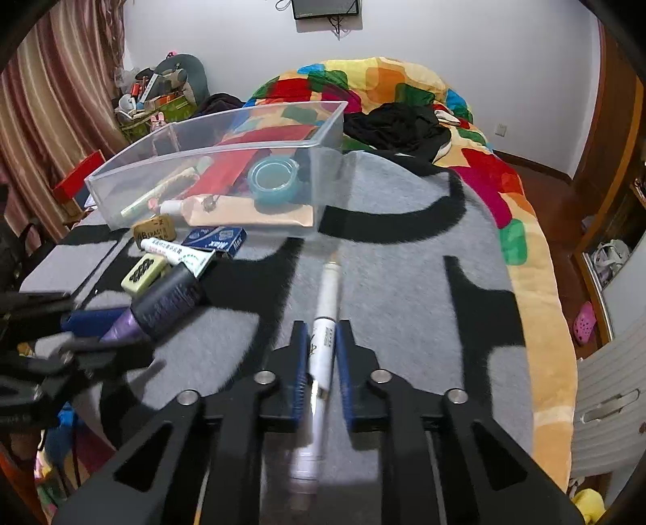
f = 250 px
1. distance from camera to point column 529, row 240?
approximately 30.9 centimeters
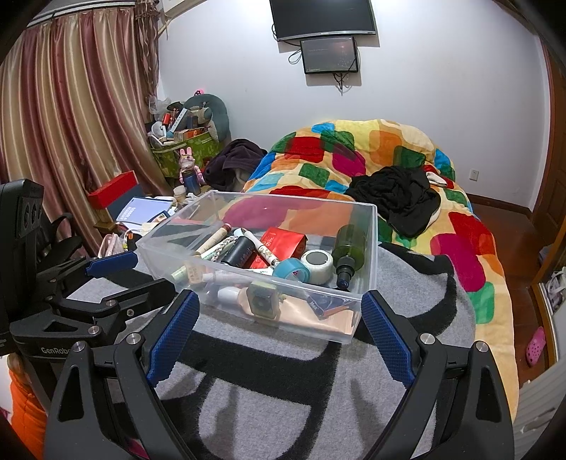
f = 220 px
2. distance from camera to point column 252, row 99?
approximately 156.5 centimeters
